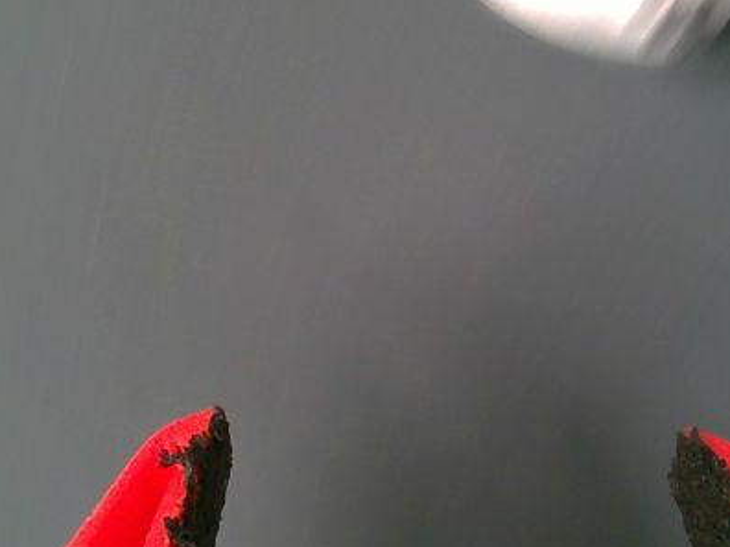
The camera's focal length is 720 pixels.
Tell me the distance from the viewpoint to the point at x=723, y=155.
0.177 meters
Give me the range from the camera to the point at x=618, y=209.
0.178 meters
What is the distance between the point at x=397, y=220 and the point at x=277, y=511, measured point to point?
0.078 meters
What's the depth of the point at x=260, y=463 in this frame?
0.179 meters
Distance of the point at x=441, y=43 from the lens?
0.180 meters
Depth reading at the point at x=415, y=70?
0.180 meters
